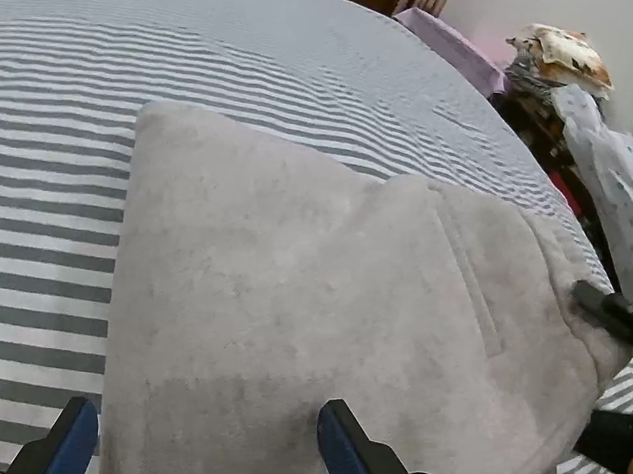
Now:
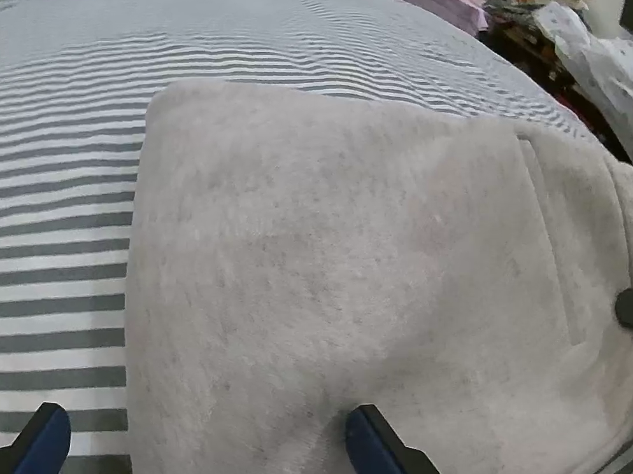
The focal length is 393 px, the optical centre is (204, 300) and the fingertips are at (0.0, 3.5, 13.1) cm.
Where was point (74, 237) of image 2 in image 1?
[82, 225]
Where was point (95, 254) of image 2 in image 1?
[101, 246]
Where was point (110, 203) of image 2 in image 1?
[120, 199]
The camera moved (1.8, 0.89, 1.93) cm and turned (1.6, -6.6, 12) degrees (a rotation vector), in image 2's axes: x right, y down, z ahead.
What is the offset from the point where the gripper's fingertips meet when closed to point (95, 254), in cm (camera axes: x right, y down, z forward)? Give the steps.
In image 1: (101, 246)
Lens distortion: small
With the camera's turn undone = (101, 246) rotated by (-1.6, 6.6, -12) degrees = (141, 276)
Parallax in x = 141 - 95 = 46 px
Pixels from centre = 141 - 204 = -63 px
Depth = (focal length * move right - pixels from centre * move ahead) / parallax = (393 * 1.8 - (-63) * 1.93) / 46 = (707.4 - (-121.59)) / 46 = 828.99 / 46 = 18.0 cm
Right of the camera ≈ -5.2 cm
Down from the camera ≈ -2.2 cm
From the fingertips = (right, down, depth) - fingertips = (-5.2, -2.2, 18.0) - (0.0, 3.5, 13.1) = (-5.2, -5.7, 4.9) cm
Is that point where the fingertips would close? no
